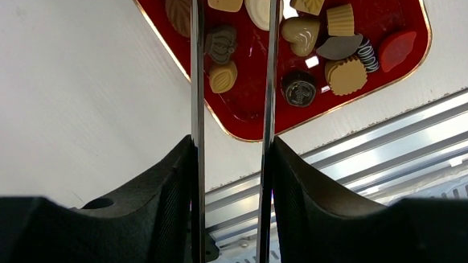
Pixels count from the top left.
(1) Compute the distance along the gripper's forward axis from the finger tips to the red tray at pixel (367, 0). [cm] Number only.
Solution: 11.8
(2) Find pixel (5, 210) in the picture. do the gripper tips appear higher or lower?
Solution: higher
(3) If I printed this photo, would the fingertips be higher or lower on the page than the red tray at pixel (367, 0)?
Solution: lower
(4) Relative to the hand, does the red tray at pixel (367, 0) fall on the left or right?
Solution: right
